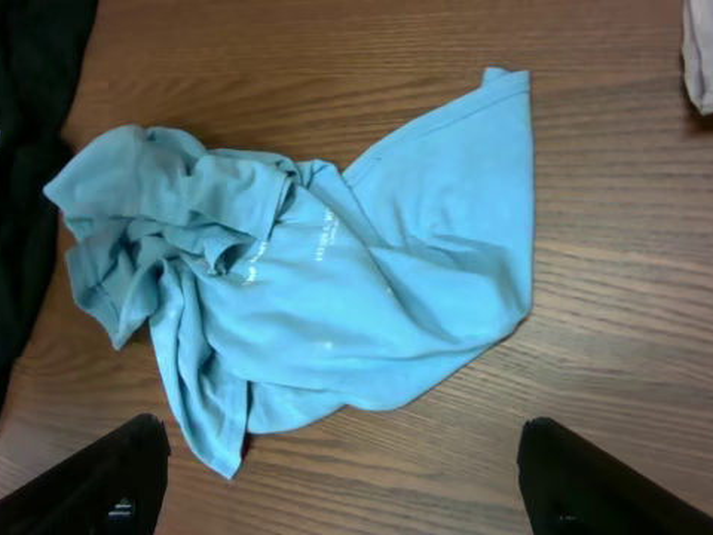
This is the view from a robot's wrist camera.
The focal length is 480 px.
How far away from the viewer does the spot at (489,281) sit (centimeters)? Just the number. 29.8
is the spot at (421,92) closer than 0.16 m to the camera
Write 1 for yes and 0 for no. 0
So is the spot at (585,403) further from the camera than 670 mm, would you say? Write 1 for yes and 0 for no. 0
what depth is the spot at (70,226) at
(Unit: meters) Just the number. 0.467
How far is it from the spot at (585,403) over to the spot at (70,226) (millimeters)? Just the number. 473
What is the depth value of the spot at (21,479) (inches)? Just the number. 17.9
